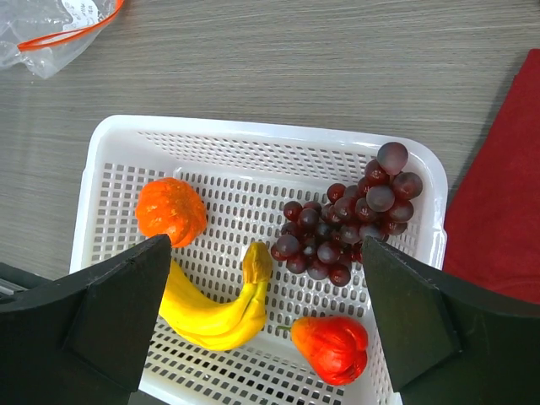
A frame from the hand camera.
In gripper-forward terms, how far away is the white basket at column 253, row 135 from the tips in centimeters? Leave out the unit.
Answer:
14.3
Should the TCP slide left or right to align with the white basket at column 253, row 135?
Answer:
left
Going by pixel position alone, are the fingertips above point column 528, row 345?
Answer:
yes
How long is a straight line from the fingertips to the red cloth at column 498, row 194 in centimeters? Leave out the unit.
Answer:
25.1
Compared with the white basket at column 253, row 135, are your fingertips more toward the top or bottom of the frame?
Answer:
bottom
